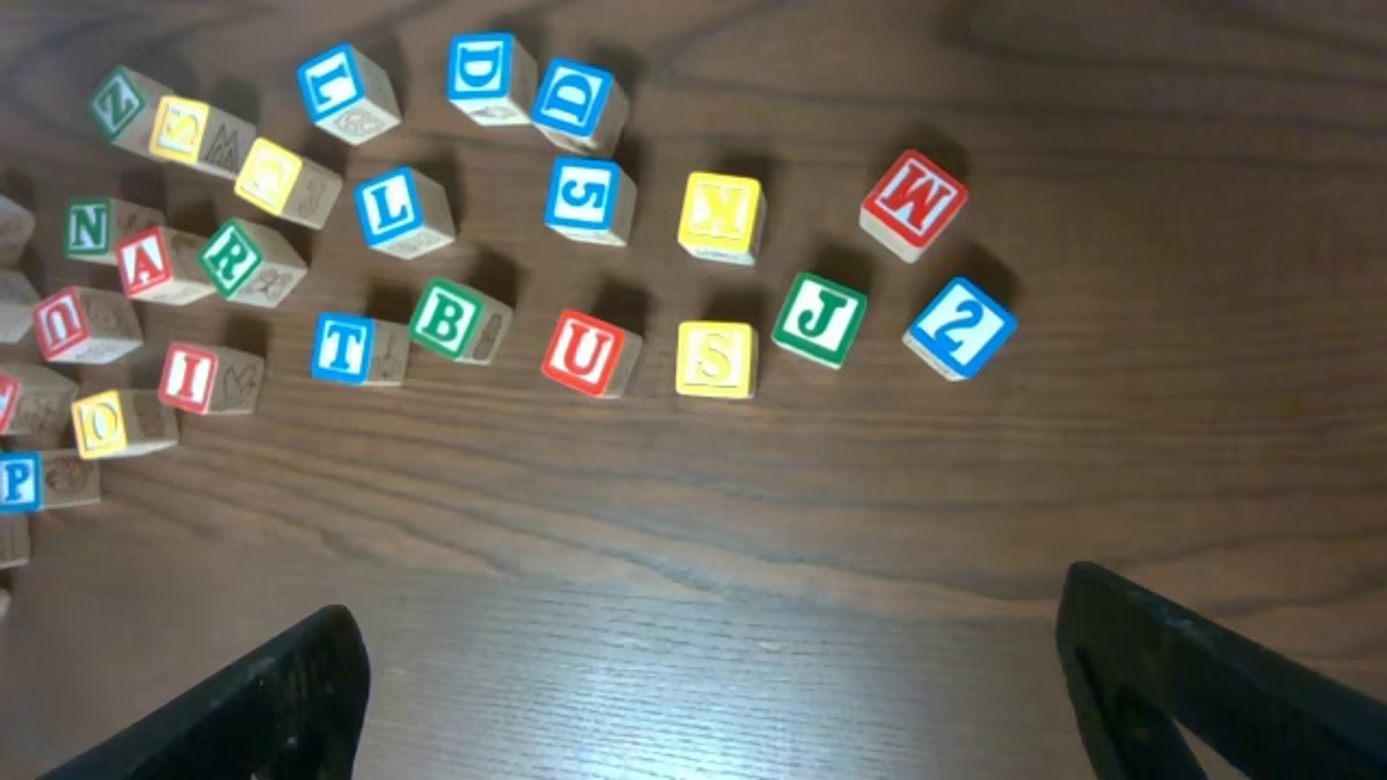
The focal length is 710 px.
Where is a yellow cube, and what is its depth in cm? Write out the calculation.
Pixel: (716, 371)
Edge pixels: (677, 359), (755, 359)
Apparent span = 755 - 677 = 78 px
Physical span ≈ 3.2 cm
Distance = focal length · physical span / apparent span = 710 · 3.2 / 78 = 29.1 cm
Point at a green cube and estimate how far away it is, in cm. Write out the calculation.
Pixel: (826, 306)
Edge pixels: (785, 306), (855, 334)
Apparent span = √((855 - 785)² + (334 - 306)²) = 75 px
Physical span ≈ 3.0 cm
Distance = focal length · physical span / apparent span = 710 · 3.0 / 75 = 28.4 cm
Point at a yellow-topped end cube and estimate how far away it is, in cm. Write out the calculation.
Pixel: (724, 198)
Edge pixels: (716, 258), (728, 177)
Apparent span = √((728 - 716)² + (258 - 177)²) = 82 px
Physical span ≈ 3.3 cm
Distance = focal length · physical span / apparent span = 710 · 3.3 / 82 = 28.6 cm
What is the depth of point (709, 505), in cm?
31.7
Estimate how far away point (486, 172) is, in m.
0.343
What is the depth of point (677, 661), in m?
0.318
